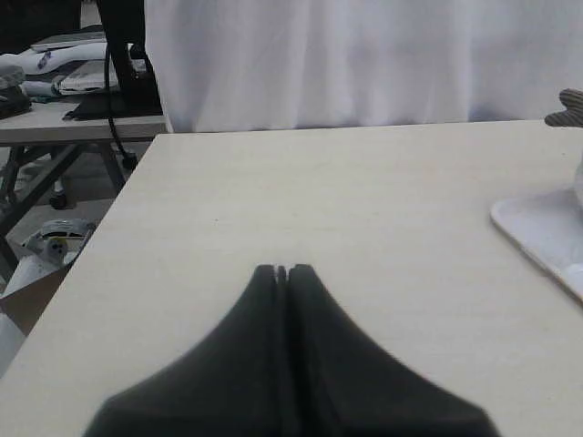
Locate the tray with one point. 547,228
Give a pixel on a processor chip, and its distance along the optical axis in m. I don't see a processor chip.
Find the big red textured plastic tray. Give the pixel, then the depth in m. I don't see the big red textured plastic tray anywhere in the frame.
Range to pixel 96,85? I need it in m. about 0.842 metres
